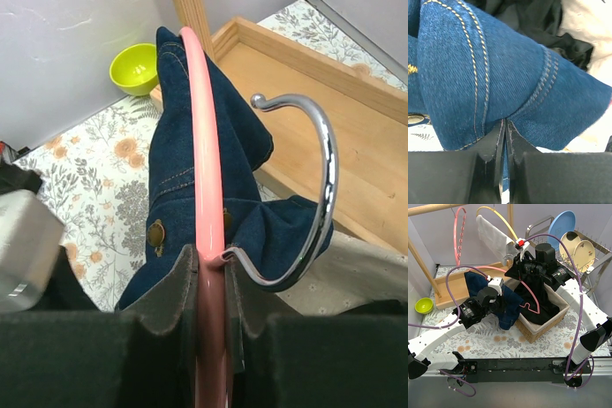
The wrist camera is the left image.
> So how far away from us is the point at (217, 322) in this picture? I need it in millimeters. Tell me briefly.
Along the camera's viewing axis, the point at (217, 322) is 118 mm out.
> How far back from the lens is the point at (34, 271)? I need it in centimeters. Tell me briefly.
The estimated depth of the point at (34, 271) from the camera is 13 cm.
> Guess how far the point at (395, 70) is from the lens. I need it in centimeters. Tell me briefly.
The range from the camera to the point at (395, 70) is 62 cm.
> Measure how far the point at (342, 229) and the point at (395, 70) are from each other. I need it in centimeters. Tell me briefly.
The straight-line distance between the point at (342, 229) and the point at (395, 70) is 35 cm.
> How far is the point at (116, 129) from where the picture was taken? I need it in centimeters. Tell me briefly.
The camera is separated from the point at (116, 129) by 69 cm.
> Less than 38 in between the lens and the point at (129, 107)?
yep
